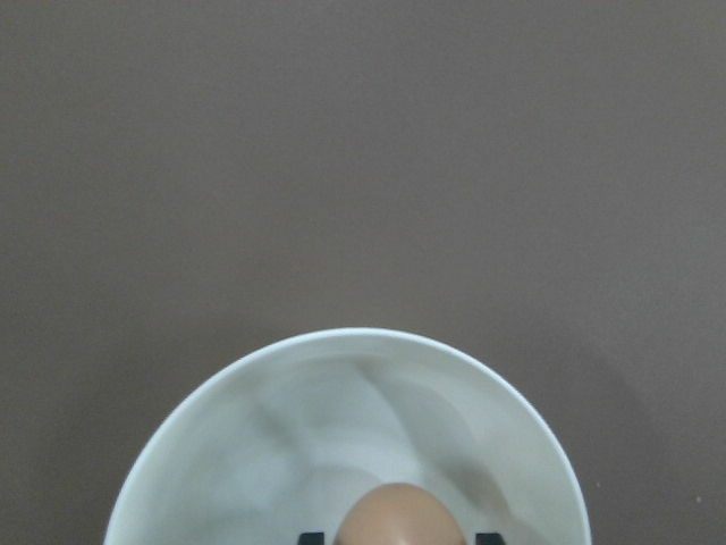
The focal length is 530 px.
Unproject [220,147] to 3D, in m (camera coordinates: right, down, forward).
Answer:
(-0.047, -0.043, 0.175)

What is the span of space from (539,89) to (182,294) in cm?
14.5

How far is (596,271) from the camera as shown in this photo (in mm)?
191

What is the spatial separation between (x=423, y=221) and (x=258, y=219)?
56 millimetres

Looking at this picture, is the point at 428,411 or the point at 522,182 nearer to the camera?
the point at 428,411

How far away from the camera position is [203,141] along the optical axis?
0.17m

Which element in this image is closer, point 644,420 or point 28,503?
point 28,503

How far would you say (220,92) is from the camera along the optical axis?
176 mm

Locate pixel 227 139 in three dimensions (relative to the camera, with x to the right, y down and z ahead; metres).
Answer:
(-0.045, -0.045, 0.176)

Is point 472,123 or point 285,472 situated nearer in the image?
point 285,472

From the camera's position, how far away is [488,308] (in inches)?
7.25

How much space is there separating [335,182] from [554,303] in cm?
8.8

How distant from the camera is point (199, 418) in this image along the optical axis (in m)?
0.14

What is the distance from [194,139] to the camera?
174 mm

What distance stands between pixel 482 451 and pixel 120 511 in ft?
0.33

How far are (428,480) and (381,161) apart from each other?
0.11 meters

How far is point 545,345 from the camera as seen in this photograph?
18.6 cm

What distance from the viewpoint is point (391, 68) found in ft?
0.61

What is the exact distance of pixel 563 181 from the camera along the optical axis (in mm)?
191

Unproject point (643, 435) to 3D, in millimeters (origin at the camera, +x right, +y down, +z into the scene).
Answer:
(100, 57, 188)

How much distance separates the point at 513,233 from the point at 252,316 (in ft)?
0.31
